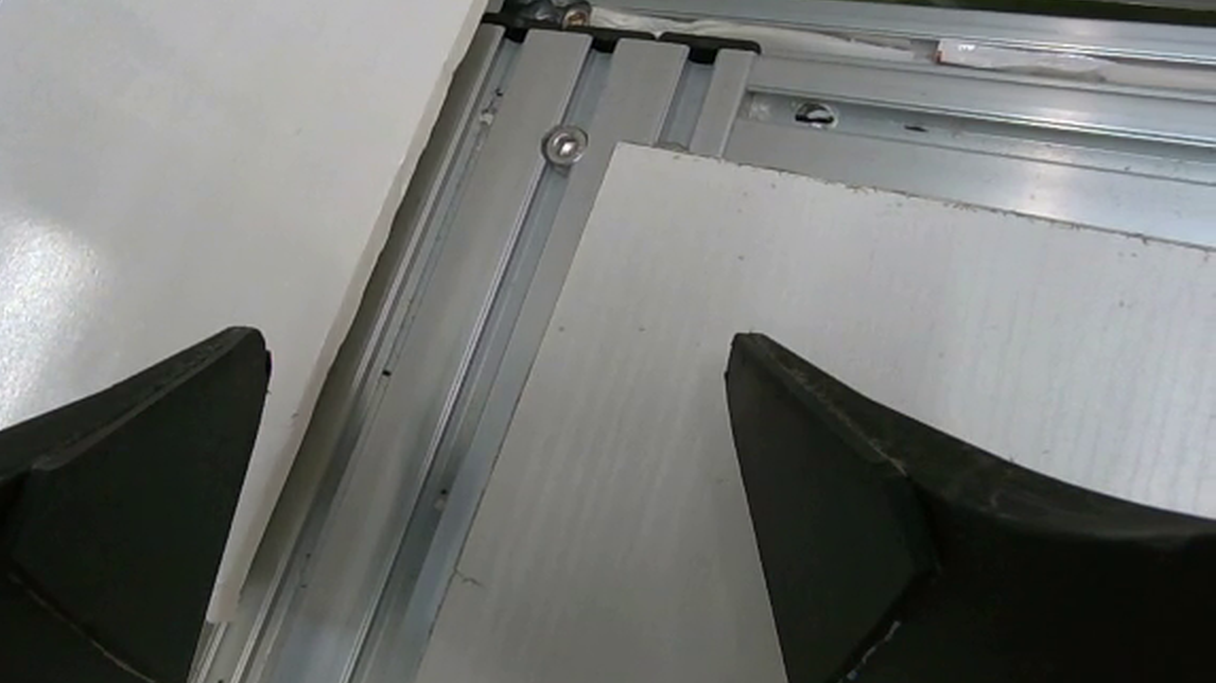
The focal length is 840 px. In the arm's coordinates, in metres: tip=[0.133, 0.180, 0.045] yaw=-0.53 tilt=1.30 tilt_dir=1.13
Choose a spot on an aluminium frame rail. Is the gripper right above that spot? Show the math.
Aluminium frame rail: at (474, 355)
Going straight down, the gripper lands at: (564, 403)
Error right in the image ≈ -0.030 m
Error up in the image ≈ 0.020 m
Image right, in the arm's axes = (cos(yaw), sin(yaw)) = (cos(-0.53), sin(-0.53)) = (0.863, -0.506)
Image up, in the arm's axes = (-sin(yaw), cos(yaw)) = (0.506, 0.863)
Move = error right × image right + error up × image up = -0.030 × (0.863, -0.506) + 0.020 × (0.506, 0.863) = (-0.016, 0.032) m
New position = tip + move = (0.133, 0.180) + (-0.016, 0.032) = (0.117, 0.212) m
Length of the move = √((-0.016)² + 0.032²) = 0.036 m
Lined up (within 0.02 m)? 0.036 ≥ 0.02, so no
